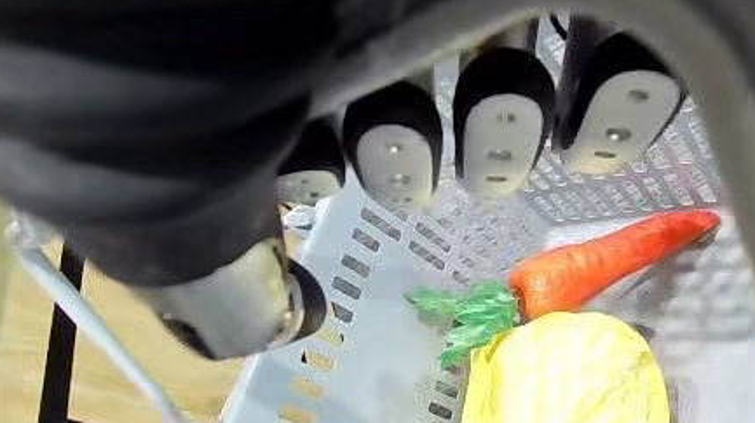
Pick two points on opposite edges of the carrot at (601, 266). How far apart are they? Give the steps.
Real size ≈ 12.2 cm
Edge pixels: (517, 295), (714, 229)
Size in pixels = √((714 − 517)² + (295 − 229)²) = 208 px
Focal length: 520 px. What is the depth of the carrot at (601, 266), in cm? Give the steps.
Distance from the camera = focal length × real size / size in pixels = 520 × 12.2 / 208 = 30.5 cm
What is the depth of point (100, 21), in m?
0.04
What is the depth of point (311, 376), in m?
0.25
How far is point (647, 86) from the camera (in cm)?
8.0
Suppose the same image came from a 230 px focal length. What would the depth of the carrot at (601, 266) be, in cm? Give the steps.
Distance from the camera = focal length × real size / size in pixels = 230 × 12.2 / 208 = 13.5 cm
